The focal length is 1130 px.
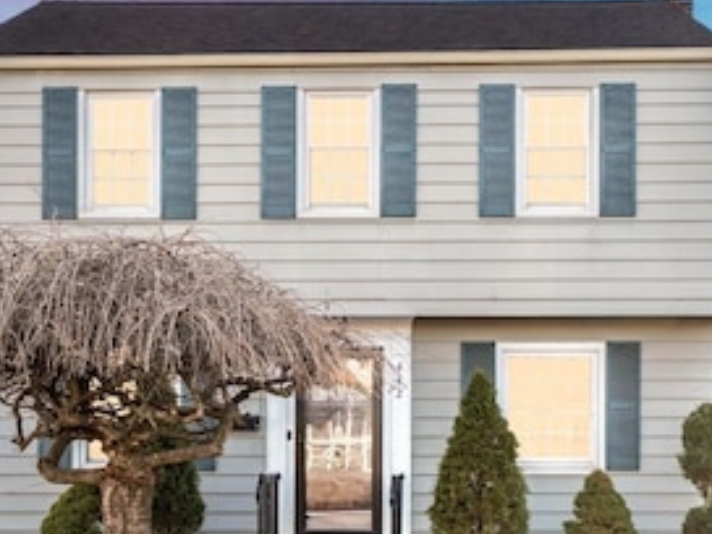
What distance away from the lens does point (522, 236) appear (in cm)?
1163

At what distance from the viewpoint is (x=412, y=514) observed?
11.6 metres

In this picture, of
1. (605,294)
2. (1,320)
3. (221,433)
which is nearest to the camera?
(1,320)

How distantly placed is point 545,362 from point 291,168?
335 cm

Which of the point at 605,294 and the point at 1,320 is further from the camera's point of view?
the point at 605,294

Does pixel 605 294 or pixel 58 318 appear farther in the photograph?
pixel 605 294

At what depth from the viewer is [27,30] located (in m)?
12.6

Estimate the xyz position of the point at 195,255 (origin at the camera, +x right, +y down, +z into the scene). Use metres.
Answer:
(-0.97, -0.07, 6.82)

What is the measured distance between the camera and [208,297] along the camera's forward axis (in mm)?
6546

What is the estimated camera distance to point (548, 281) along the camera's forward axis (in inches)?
455

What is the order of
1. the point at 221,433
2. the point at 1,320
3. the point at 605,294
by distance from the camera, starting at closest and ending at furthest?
the point at 1,320, the point at 221,433, the point at 605,294

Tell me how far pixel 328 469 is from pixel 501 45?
4797mm

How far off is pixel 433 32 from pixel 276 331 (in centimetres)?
651

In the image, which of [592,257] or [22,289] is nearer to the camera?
[22,289]

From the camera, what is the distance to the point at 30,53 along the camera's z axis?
11915mm

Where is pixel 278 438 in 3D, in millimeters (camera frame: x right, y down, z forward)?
(-790, 1761, 11552)

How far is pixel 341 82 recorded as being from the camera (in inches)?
468

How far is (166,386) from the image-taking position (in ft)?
23.3

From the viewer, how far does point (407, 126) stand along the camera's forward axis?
38.7 feet

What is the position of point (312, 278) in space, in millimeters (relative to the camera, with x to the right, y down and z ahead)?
(-443, 124, 11668)

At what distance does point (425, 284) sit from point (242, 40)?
130 inches

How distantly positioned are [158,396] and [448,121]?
18.5ft

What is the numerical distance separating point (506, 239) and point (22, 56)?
5356 mm
